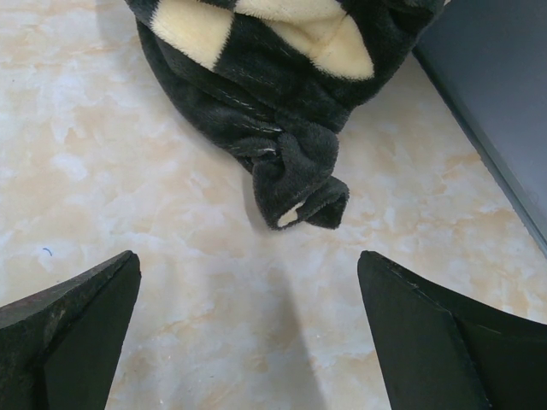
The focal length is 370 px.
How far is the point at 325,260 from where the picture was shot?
0.227m

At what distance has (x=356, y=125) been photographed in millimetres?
288

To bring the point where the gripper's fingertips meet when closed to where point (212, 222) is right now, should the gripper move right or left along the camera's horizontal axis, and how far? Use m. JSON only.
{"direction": "left", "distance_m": 0.028}

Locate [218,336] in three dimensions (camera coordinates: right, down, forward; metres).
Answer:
(-0.029, 0.070, 0.193)

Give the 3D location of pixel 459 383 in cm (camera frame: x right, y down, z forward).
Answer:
(4.0, 3.8, 7.9)

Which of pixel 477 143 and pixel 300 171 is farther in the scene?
pixel 477 143

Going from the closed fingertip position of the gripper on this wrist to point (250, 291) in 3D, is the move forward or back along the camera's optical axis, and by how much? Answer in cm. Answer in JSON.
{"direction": "forward", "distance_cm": 6.0}

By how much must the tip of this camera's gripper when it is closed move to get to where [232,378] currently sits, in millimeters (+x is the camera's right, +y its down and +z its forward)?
(-12, 67, 36)

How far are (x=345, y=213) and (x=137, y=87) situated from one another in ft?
0.572

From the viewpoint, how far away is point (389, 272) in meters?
0.119

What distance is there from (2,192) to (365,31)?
0.722 ft

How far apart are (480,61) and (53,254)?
1.221 ft

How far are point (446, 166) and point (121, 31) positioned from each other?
10.89 inches

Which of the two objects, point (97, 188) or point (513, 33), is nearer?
point (97, 188)

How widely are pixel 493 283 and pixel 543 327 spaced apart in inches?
7.39

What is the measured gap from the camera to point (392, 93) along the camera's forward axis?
0.314m

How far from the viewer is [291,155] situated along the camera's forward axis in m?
0.214

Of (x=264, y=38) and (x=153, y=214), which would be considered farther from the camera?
(x=153, y=214)

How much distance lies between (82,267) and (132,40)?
19.0cm

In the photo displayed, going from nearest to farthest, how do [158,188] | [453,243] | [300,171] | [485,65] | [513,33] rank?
[300,171], [158,188], [453,243], [513,33], [485,65]

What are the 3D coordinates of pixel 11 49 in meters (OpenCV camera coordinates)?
(-0.193, -0.115, 0.264)

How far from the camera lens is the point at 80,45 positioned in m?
0.277

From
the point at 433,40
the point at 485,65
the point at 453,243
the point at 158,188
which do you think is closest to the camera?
the point at 158,188

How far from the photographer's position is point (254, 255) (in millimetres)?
220

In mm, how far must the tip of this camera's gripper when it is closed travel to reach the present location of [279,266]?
73

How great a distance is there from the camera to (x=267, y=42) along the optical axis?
189mm

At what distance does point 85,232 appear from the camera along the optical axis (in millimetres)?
207
